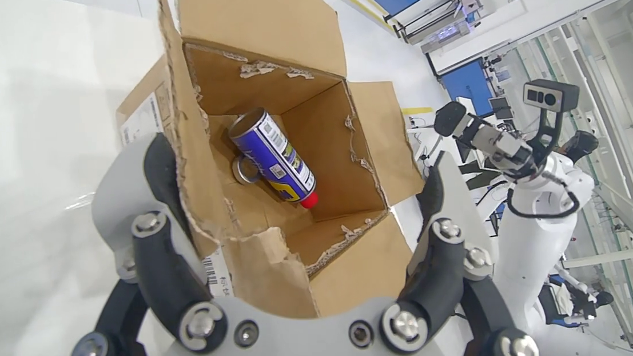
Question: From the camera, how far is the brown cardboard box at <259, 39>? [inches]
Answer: 12.0 inches

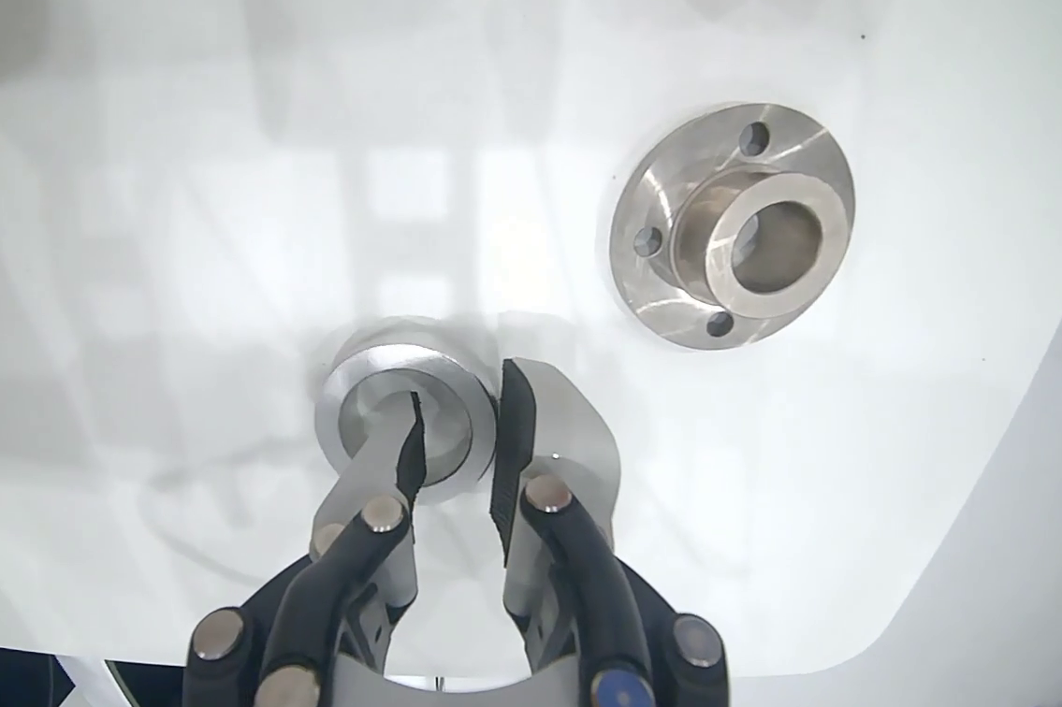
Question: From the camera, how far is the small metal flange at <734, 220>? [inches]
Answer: 3.6 inches

